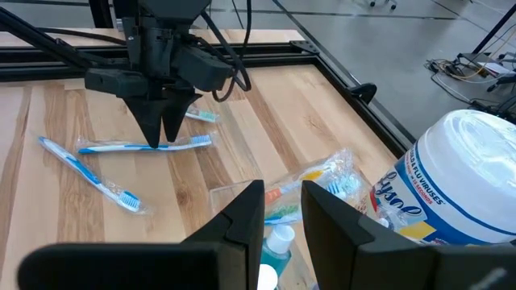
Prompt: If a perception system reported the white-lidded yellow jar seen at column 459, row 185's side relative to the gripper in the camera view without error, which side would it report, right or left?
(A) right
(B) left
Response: A

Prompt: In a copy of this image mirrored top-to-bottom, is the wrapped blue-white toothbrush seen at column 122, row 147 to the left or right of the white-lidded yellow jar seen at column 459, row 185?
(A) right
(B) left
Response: B

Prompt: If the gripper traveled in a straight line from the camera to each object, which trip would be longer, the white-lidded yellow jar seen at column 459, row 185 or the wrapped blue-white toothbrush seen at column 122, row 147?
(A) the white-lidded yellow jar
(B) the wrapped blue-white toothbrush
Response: B

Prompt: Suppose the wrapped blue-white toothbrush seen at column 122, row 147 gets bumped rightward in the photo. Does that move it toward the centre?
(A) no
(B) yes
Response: B

